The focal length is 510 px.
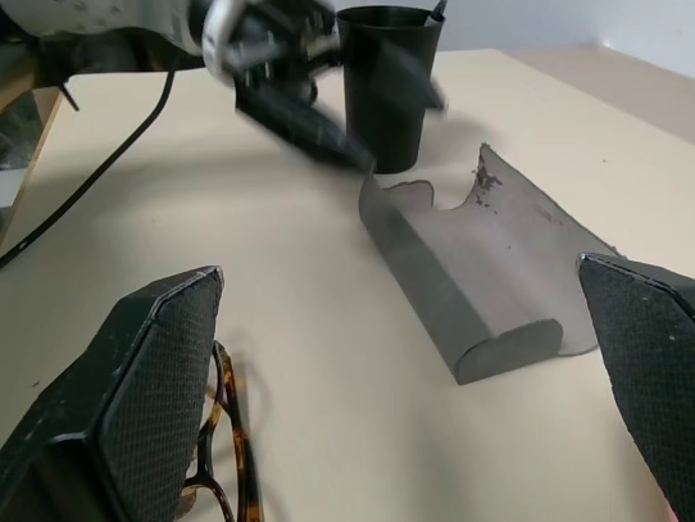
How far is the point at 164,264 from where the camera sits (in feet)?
1.029

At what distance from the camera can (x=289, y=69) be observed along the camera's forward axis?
10.66 inches

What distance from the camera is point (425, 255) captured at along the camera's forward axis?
0.889ft

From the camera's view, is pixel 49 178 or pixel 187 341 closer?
pixel 187 341

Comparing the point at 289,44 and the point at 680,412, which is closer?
the point at 680,412

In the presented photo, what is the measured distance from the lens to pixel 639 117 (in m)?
0.545

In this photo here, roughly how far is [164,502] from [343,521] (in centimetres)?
13.7

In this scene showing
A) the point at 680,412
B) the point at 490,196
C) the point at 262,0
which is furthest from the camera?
the point at 490,196

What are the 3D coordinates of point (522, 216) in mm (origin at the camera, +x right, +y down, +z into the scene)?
(116, -30, 336)

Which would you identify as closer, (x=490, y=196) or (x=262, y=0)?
(x=262, y=0)

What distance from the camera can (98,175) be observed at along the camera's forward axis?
0.401 meters

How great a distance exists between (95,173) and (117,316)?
37.9 centimetres

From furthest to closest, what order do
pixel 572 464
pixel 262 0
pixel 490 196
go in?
pixel 490 196
pixel 262 0
pixel 572 464

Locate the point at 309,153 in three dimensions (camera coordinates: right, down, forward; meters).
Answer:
(-0.017, -0.050, 0.233)

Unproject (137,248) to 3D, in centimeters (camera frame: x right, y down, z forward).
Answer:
(-13.5, -0.8, 32.7)

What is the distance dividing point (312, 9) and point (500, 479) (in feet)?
0.821

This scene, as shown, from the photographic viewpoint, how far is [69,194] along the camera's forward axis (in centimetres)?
37.8

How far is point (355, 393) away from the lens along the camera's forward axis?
238mm

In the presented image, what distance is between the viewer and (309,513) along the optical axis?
0.193m

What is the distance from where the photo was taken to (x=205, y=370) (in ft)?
0.297

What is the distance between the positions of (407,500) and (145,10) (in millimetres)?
289

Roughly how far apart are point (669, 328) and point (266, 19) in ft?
0.794
